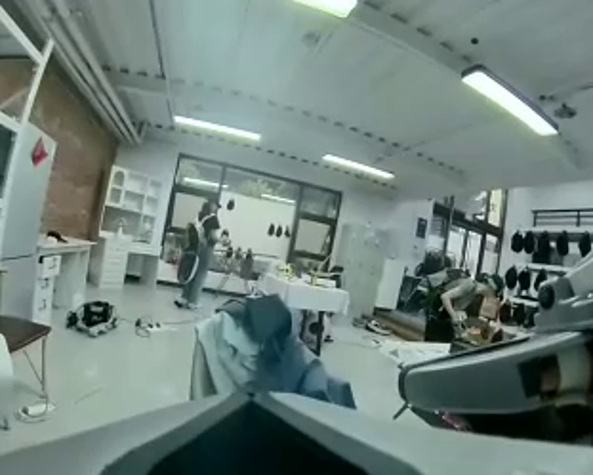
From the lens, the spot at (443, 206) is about 5359 millimetres away.
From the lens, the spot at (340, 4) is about 1446 millimetres away.
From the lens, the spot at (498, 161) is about 3756 millimetres away.
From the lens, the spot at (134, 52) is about 2542 millimetres away.
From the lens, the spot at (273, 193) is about 4652 millimetres away.
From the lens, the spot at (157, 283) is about 4342 millimetres away.
